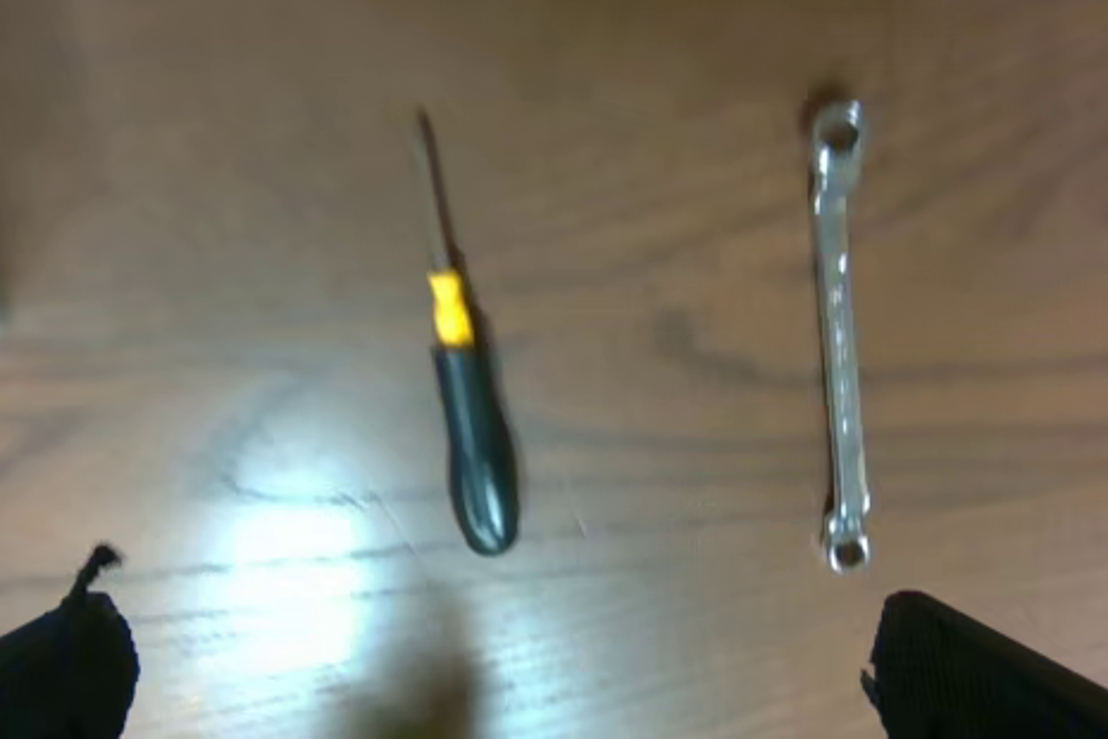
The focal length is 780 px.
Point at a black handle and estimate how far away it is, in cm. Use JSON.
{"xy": [484, 470], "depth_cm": 26.3}
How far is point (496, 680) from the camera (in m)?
0.300
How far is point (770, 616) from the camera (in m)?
0.297
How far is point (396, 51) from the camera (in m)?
0.251
